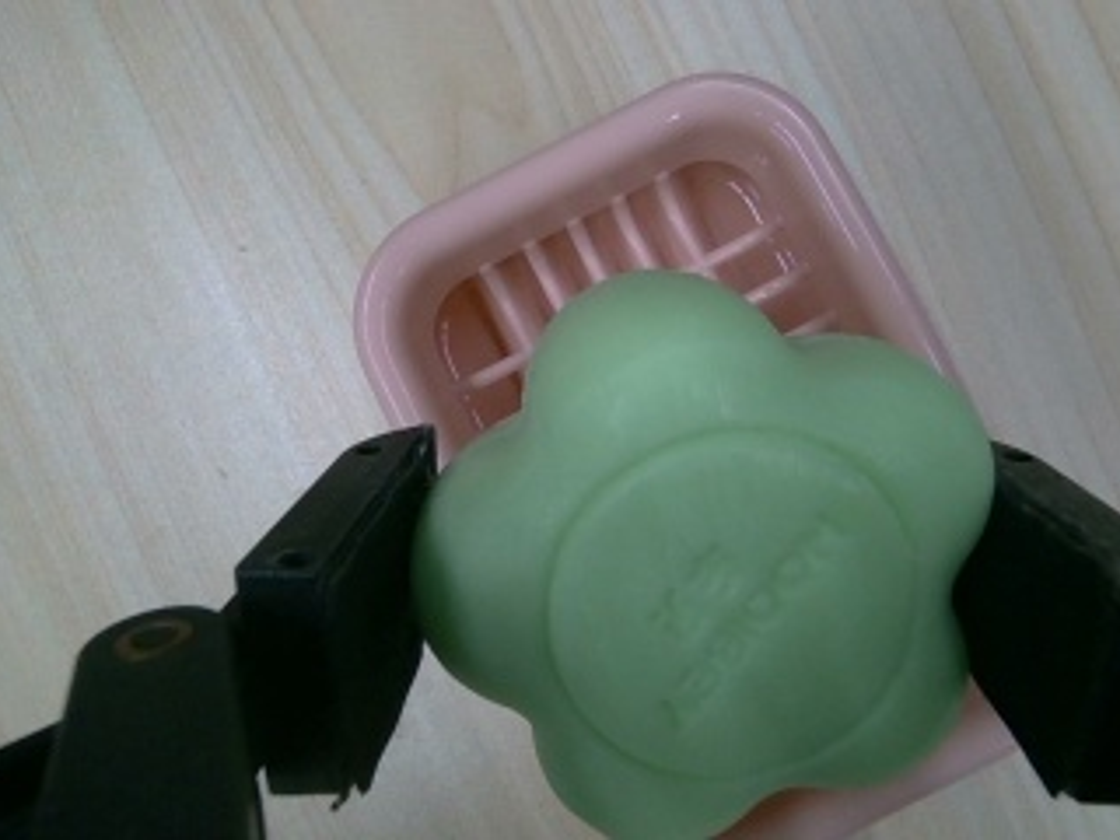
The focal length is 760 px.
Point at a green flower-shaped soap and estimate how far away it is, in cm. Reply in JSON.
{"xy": [701, 533], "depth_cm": 7.1}
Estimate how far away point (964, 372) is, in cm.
15.6
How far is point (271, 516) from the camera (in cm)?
15.8
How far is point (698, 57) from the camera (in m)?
0.16
